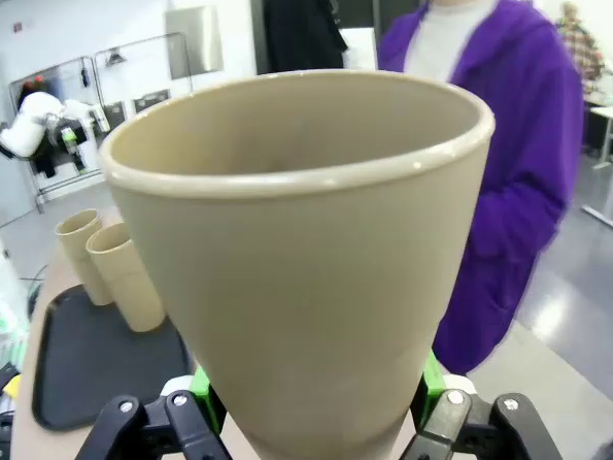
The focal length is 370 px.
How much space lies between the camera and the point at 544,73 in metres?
0.432

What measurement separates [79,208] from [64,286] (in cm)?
320.9

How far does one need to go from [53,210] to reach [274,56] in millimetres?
2886

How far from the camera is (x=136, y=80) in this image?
11.646 feet

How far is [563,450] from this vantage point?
3.209 ft

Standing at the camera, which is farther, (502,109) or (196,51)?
(196,51)

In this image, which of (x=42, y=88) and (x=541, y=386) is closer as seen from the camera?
(x=541, y=386)

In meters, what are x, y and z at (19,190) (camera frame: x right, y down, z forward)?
(-3.157, -0.461, 3.240)

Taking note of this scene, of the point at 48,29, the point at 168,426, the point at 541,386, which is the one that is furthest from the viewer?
the point at 48,29

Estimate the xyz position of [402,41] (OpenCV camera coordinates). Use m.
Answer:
(0.197, -0.394, 0.697)

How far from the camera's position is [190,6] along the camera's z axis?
3.505m

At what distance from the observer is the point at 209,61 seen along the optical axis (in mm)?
3840

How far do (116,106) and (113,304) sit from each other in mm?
3710

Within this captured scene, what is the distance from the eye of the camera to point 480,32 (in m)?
0.492

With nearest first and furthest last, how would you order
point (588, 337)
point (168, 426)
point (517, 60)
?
point (168, 426) → point (517, 60) → point (588, 337)

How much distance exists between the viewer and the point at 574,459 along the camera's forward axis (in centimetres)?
92.5

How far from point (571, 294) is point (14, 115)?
16.455 feet

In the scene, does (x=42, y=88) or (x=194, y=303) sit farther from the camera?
(x=42, y=88)

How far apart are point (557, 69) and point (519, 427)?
0.539m

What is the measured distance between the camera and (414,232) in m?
0.060

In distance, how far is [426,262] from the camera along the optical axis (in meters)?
0.065

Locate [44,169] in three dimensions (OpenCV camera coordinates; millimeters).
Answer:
(-2832, -672, 3327)

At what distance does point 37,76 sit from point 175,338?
13.066 ft
